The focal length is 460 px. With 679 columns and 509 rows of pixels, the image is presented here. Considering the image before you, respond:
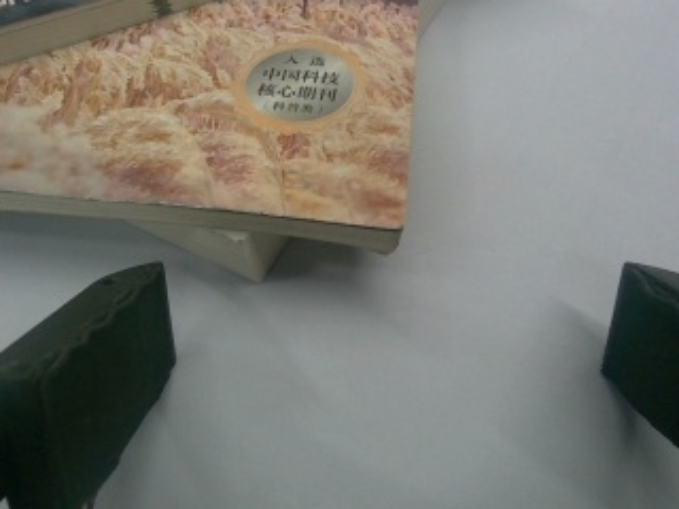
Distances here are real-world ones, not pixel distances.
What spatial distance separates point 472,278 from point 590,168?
0.159ft

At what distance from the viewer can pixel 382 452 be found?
8.8cm

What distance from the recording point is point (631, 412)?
0.091 m

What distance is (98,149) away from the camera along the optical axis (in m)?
0.095

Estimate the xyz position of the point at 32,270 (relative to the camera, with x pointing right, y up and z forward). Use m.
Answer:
(-0.073, -0.004, 0.111)

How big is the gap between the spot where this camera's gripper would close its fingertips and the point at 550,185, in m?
0.051

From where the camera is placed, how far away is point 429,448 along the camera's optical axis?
0.290 feet

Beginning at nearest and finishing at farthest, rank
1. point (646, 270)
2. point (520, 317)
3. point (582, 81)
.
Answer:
point (646, 270), point (520, 317), point (582, 81)

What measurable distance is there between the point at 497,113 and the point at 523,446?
0.090 meters

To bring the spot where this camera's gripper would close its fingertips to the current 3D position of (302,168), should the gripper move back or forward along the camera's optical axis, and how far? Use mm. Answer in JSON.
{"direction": "back", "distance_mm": 21}

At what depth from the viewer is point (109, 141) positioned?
96 mm

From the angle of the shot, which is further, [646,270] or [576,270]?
[576,270]

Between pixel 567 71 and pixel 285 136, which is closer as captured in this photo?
pixel 285 136

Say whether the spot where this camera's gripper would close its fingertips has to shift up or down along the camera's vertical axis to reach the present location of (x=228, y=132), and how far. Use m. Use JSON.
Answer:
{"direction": "up", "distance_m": 0.032}

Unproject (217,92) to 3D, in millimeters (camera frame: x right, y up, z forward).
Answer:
(-27, 36, 102)

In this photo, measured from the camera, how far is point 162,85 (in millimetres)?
104

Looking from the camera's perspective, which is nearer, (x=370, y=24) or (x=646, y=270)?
(x=646, y=270)

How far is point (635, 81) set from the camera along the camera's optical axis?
137mm

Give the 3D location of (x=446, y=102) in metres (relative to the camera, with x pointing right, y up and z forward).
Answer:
(0.031, 0.044, 0.134)

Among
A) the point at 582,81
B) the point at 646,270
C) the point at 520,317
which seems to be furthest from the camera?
the point at 582,81

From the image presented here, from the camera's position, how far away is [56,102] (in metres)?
0.102

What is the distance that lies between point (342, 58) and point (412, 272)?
5.2 cm

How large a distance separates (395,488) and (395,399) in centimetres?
1.6

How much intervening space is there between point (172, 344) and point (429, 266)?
0.059m

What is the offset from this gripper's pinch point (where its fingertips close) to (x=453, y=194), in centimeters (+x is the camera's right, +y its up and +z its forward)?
(1.8, 2.2, 0.6)

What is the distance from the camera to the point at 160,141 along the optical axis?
95 millimetres

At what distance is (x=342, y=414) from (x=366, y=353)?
14mm
